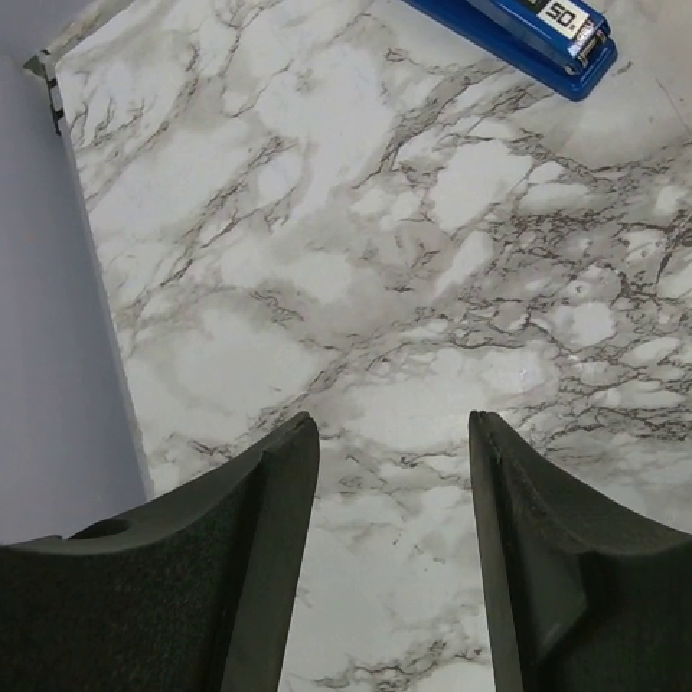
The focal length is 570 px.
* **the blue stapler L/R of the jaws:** right
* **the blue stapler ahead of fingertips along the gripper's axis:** 19cm
